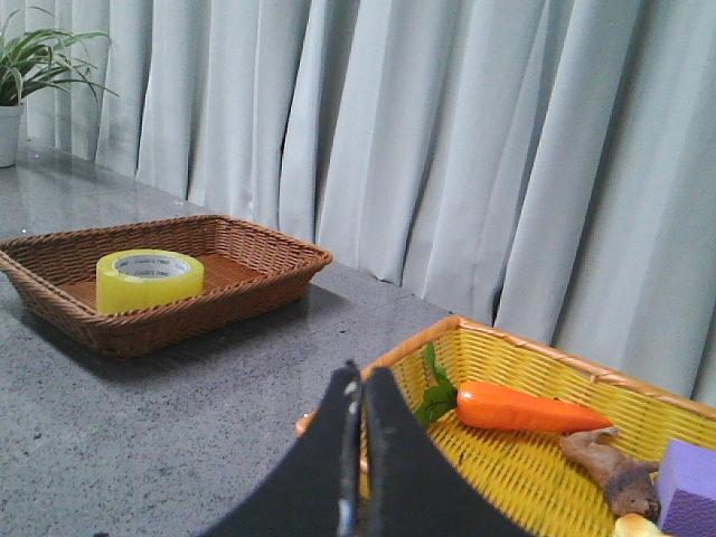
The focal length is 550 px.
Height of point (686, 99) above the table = 32.2 cm.
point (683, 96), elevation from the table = 32.4 cm.
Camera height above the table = 29.2 cm.
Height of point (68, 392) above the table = 0.0 cm.
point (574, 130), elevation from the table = 27.2 cm.
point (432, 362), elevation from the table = 4.8 cm.
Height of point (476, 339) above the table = 5.1 cm.
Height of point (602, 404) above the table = 4.3 cm.
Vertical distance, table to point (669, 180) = 23.8 cm.
